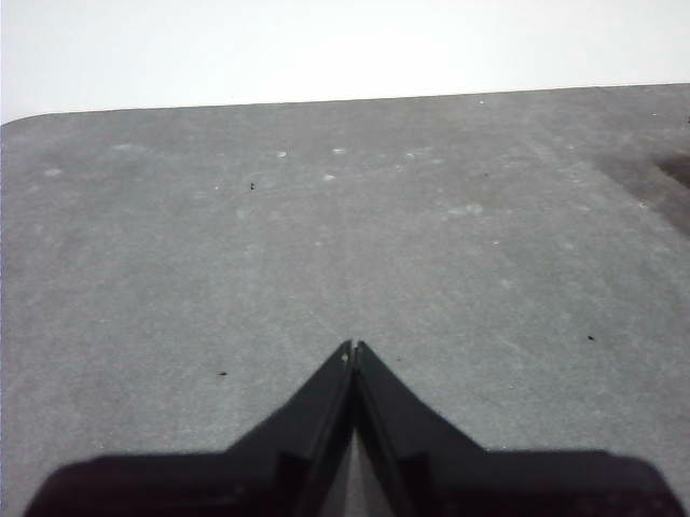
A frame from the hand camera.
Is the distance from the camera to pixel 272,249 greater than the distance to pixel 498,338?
yep
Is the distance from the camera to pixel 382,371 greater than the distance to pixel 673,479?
nope
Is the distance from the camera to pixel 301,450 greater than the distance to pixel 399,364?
nope
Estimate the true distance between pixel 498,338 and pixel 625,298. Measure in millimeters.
roughly 100 mm
